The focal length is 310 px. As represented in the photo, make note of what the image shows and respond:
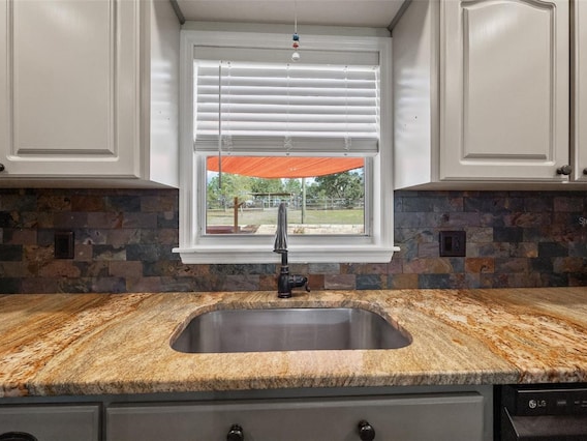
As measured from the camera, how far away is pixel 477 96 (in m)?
1.08

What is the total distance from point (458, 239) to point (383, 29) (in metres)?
1.00

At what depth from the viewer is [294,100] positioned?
4.68 feet

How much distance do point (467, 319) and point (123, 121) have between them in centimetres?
128

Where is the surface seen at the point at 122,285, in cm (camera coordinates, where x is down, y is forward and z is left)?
(28, 133, 74)

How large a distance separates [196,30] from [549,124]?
4.64ft

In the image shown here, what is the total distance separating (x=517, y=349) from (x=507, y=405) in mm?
149

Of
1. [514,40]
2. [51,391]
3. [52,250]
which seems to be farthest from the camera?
[52,250]

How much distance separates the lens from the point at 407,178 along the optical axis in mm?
1280

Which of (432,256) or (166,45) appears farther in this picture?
(432,256)

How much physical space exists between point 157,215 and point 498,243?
153cm

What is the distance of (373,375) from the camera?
68 cm

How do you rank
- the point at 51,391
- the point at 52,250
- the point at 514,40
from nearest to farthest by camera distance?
the point at 51,391 → the point at 514,40 → the point at 52,250

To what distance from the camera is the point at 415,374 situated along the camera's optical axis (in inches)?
27.0

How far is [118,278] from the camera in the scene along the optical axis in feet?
4.36

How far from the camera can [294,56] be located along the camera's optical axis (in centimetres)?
123

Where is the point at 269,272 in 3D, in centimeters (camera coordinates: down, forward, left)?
(23, 139, 11)

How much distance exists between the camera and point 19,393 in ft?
2.04

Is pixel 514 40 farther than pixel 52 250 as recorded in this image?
No

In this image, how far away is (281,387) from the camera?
674 mm

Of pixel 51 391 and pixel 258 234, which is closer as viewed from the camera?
pixel 51 391

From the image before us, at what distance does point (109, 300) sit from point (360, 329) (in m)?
1.00

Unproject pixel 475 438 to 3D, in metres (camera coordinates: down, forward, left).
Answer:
(0.50, 0.73, -0.42)
